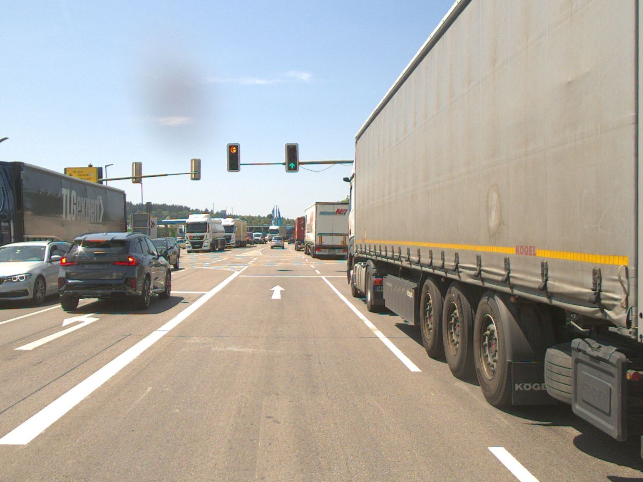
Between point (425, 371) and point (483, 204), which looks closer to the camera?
point (483, 204)

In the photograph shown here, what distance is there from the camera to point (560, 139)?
15.3 feet

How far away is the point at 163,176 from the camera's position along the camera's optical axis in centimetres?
4345

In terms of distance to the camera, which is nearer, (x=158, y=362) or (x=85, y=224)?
(x=158, y=362)

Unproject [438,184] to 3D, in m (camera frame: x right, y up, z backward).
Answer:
(1.44, 0.66, -8.30)

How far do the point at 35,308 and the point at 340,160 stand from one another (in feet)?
66.3

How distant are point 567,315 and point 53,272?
11228 mm

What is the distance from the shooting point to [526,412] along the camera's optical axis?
5560 millimetres

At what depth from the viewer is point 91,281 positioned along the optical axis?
13.7m

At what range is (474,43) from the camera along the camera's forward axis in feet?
22.3

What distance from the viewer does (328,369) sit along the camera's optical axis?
8.16 m

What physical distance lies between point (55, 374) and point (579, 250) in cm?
577

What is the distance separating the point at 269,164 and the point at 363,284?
743 inches

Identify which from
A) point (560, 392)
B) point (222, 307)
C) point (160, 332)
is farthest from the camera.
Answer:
point (222, 307)

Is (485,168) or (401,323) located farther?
(401,323)

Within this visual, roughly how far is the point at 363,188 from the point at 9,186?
12681 millimetres

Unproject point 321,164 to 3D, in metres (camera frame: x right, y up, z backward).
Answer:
(-0.02, 3.61, -33.36)

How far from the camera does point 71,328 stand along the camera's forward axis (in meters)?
11.3

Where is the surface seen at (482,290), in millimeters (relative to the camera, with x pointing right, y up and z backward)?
(1666, -489, -7052)

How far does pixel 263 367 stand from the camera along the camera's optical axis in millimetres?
8079

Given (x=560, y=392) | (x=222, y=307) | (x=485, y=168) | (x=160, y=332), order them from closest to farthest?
(x=560, y=392)
(x=485, y=168)
(x=160, y=332)
(x=222, y=307)

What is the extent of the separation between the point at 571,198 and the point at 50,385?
17.8 feet

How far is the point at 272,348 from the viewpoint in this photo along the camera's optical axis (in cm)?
966
